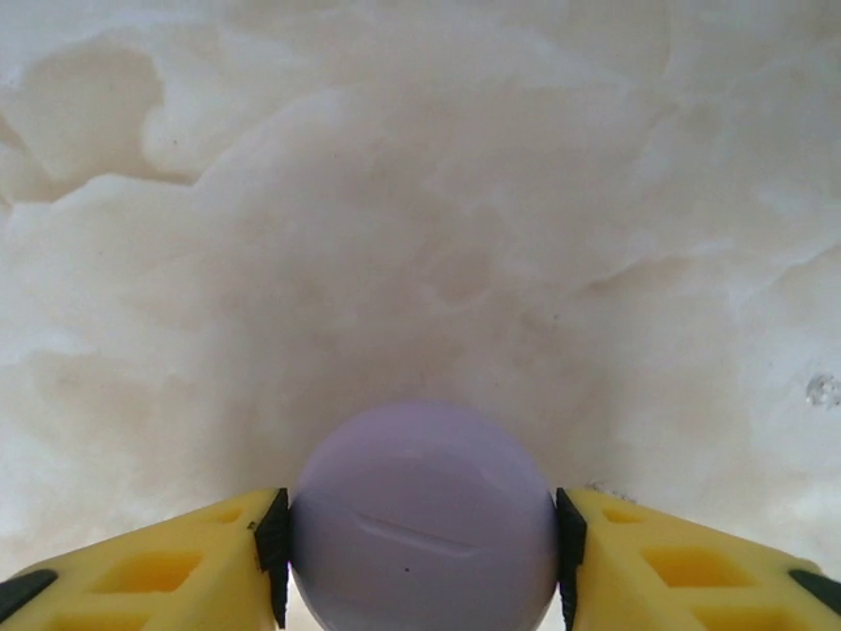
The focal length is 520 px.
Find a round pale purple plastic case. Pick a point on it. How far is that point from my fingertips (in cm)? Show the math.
Where the fingertips would meet: at (424, 516), depth ≈ 9.3 cm
Round pale purple plastic case: at (425, 526), depth ≈ 8.6 cm
Forward = object depth − fingertip depth = 8.6 − 9.3 = -0.7 cm
Right of the fingertips ≈ 0.0 cm
Down from the fingertips ≈ -0.1 cm
Straight-line distance = √(forward² + right² + down²) = √((-0.7)² + 0.0² + (-0.1)²) = 0.7 cm
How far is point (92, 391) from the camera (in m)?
0.10
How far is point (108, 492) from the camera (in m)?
0.10
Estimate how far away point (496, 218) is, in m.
0.10
